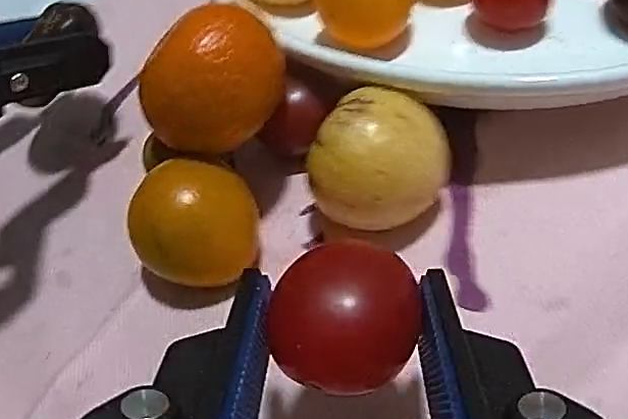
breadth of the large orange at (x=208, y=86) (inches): 1.7
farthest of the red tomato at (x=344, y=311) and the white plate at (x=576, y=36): white plate
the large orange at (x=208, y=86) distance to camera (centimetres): 16.4
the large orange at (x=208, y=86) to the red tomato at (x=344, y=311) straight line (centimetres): 8.0
